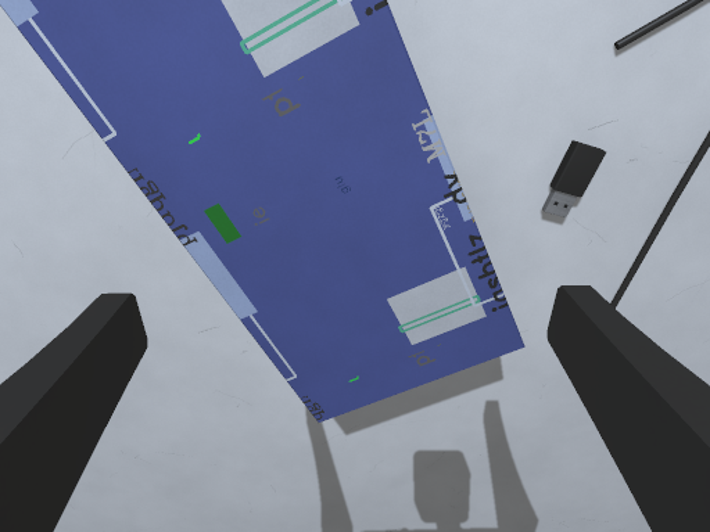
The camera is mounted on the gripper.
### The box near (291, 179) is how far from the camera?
~166 mm

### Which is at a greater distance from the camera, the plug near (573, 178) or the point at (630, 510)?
the point at (630, 510)

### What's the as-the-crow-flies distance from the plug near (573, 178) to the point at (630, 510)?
~295 mm

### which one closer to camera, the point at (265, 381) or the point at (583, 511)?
the point at (265, 381)

